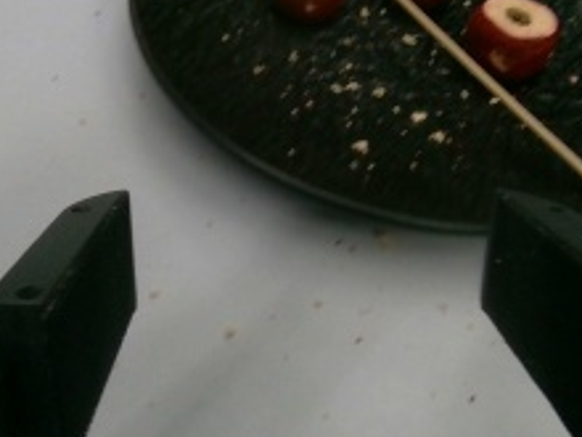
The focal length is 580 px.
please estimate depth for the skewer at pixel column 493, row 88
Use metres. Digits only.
0.208
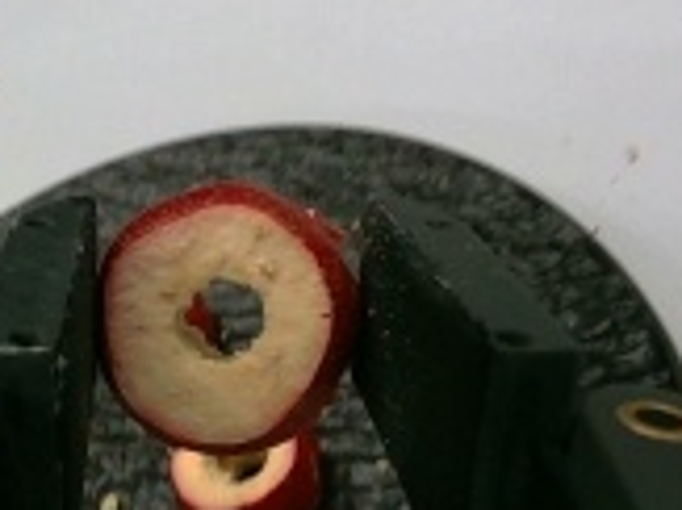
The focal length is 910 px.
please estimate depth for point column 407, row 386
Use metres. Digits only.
0.093
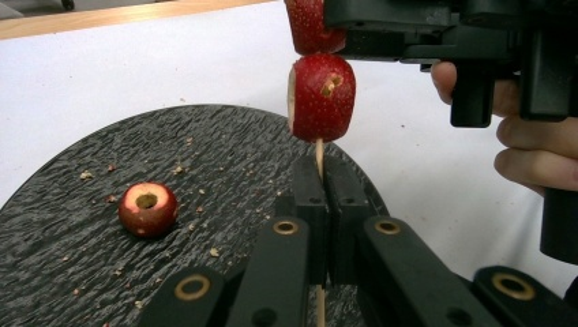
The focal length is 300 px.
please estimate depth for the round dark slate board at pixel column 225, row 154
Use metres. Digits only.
0.210
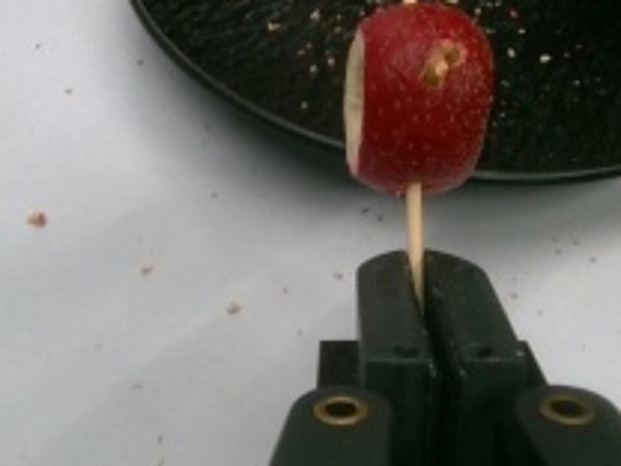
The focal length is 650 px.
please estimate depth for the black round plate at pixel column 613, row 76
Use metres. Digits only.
0.195
